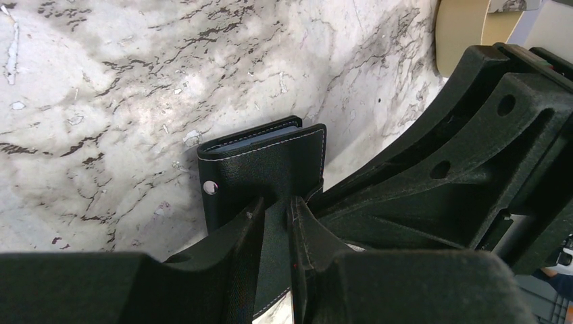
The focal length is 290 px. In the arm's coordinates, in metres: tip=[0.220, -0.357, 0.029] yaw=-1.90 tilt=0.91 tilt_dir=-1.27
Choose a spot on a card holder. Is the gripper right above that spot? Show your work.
Card holder: pixel (269, 167)
Where the gripper would land: (268, 198)
Offset right in the picture ≈ 0.001 m
Offset up in the picture ≈ 0.017 m
Picture right, in the arm's axes = (cos(yaw), sin(yaw)) = (cos(-1.90), sin(-1.90)) = (-0.323, -0.946)
Picture up, in the arm's axes = (-sin(yaw), cos(yaw)) = (0.946, -0.323)
Move = offset right × picture right + offset up × picture up = 0.001 × (-0.323, -0.946) + 0.017 × (0.946, -0.323) = (0.016, -0.006) m
Goal = tip + move = (0.220, -0.357) + (0.016, -0.006) = (0.236, -0.363) m
Length of the move = √(0.016² + (-0.006)²) = 0.017 m
Lined up (within 0.02 m)? 0.017 < 0.02, so yes
